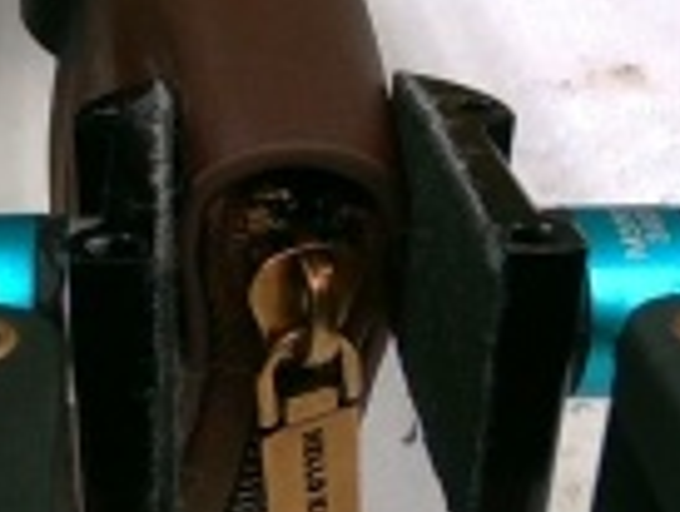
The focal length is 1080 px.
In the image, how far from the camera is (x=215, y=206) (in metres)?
0.095

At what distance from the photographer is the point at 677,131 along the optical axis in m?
0.276

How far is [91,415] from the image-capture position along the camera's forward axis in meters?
0.086

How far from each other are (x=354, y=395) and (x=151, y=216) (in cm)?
2.7

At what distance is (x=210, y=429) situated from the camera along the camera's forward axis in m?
0.103

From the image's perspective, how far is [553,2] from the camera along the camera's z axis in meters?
0.318

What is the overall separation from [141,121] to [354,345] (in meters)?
0.029

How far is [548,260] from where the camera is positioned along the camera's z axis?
0.082m

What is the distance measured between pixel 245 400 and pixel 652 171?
0.187m

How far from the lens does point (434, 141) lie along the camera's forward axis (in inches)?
3.76

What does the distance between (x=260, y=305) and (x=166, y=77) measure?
0.025 m

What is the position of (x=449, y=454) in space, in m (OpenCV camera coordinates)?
(0.009, 0.017, 0.095)

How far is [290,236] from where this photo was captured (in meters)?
0.096

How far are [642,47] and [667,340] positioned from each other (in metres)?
0.240

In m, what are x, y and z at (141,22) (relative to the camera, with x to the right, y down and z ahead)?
(-0.021, -0.025, 0.111)

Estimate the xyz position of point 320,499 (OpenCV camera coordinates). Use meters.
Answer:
(-0.002, 0.023, 0.103)

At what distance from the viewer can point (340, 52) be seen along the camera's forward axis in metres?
0.106
